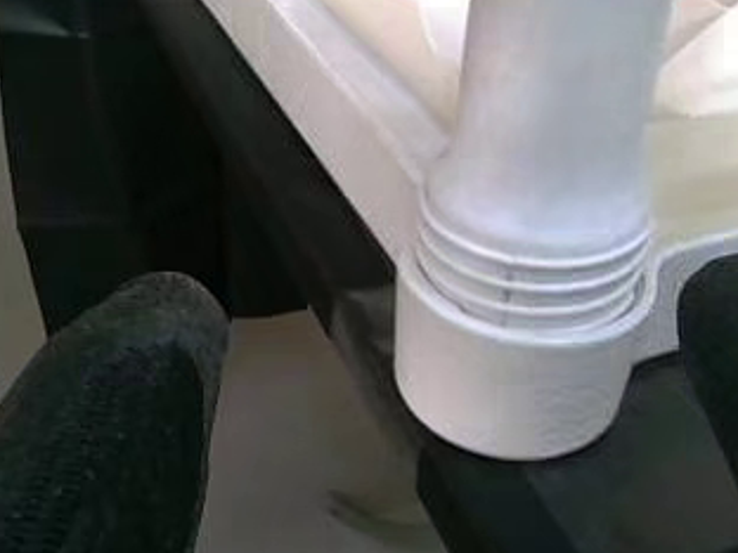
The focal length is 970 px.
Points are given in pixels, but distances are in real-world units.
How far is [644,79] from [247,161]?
17.1cm

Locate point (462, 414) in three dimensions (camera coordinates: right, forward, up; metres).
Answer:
(0.020, 0.204, -0.029)

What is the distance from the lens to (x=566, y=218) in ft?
0.58

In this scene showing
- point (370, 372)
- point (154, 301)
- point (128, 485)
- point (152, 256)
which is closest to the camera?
point (128, 485)

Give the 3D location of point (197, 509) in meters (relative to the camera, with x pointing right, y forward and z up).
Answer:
(-0.016, 0.089, -0.021)

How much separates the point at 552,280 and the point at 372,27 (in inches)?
7.00

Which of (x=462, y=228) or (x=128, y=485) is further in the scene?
(x=462, y=228)

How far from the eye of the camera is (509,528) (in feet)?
0.65

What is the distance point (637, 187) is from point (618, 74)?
0.085 ft

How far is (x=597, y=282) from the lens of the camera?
18.2 centimetres

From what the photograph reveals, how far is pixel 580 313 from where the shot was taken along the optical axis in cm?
18.5

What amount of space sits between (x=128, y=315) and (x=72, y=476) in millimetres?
24

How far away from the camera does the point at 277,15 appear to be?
12.70 inches

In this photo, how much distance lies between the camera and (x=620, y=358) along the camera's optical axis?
198mm

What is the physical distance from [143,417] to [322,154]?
232 millimetres

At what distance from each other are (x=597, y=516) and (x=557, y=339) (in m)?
0.04

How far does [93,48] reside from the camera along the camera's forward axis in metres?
0.73

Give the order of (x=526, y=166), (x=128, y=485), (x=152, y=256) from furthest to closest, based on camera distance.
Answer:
1. (x=152, y=256)
2. (x=526, y=166)
3. (x=128, y=485)

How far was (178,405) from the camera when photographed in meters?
0.08

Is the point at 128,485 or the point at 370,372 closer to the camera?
the point at 128,485

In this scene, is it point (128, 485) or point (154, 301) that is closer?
point (128, 485)

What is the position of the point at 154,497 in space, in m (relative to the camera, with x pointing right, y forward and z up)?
(-0.017, 0.076, -0.017)

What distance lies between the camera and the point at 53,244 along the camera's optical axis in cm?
82.7
